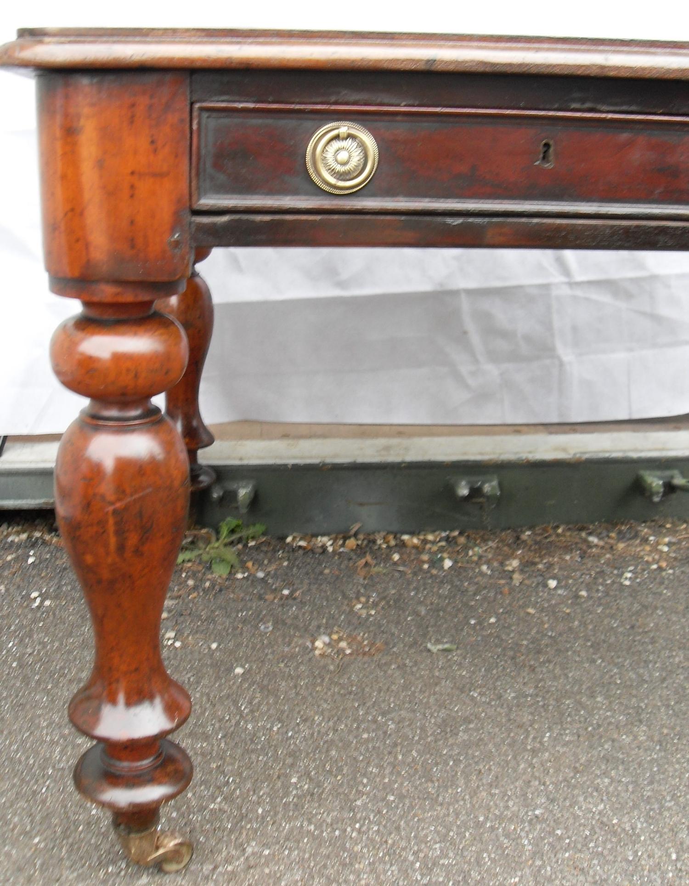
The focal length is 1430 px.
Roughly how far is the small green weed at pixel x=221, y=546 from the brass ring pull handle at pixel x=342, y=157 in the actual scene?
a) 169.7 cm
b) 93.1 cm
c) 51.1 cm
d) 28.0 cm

b) 93.1 cm

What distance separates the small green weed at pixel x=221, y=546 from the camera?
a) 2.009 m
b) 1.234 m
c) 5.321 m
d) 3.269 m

a) 2.009 m

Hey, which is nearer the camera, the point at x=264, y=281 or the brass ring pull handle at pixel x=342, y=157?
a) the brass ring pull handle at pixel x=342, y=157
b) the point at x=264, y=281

a) the brass ring pull handle at pixel x=342, y=157

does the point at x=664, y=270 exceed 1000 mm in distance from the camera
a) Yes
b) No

a) Yes

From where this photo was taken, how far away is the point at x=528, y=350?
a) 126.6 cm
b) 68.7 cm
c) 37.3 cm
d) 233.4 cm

d) 233.4 cm

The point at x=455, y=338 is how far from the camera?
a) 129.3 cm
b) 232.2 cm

b) 232.2 cm

